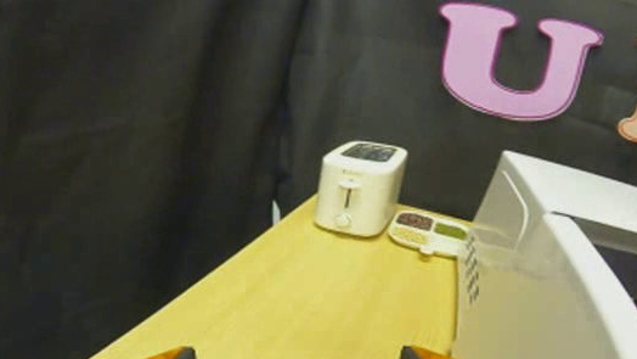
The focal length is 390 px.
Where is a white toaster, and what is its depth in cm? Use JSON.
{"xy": [359, 188], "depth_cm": 60.4}
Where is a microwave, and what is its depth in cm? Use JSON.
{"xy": [621, 223], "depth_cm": 27.3}
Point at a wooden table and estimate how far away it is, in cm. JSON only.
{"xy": [305, 340], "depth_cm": 40.1}
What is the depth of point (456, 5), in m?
0.621
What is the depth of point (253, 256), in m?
0.551
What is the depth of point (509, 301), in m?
0.307
